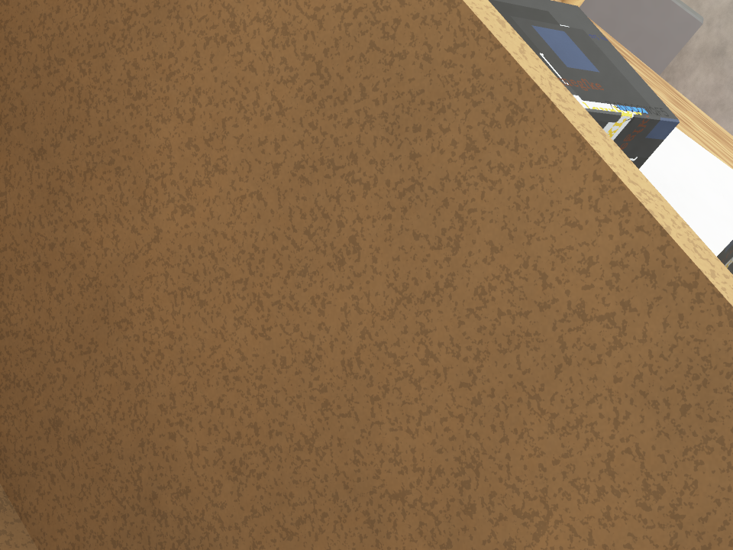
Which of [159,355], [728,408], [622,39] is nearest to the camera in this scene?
[728,408]

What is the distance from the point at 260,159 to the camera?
295mm

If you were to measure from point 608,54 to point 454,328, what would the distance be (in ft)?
1.241

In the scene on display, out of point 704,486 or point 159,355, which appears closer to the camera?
point 704,486

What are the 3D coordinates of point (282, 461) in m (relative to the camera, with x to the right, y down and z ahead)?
(-0.016, 0.037, 0.295)

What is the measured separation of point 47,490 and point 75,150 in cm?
7.8

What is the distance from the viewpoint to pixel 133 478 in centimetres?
32.4

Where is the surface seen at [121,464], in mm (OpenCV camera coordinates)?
(-53, 41, 326)

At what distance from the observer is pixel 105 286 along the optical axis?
32.7cm

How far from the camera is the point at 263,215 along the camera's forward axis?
0.969 feet

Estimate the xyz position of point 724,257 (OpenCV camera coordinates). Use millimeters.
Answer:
(143, -7, 605)

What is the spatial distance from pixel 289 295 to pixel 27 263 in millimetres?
81

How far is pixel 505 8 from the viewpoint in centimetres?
59.2

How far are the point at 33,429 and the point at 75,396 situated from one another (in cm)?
1.8

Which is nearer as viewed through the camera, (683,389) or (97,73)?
(683,389)

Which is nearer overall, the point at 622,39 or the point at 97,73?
the point at 97,73

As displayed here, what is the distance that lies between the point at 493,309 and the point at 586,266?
2.0 cm

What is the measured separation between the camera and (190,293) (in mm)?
310

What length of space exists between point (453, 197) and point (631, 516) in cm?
6.3

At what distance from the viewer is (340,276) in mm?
283

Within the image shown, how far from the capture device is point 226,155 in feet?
0.988

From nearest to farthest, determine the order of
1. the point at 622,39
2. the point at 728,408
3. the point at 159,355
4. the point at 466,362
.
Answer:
the point at 728,408 → the point at 466,362 → the point at 159,355 → the point at 622,39

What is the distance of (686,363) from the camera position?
0.238m
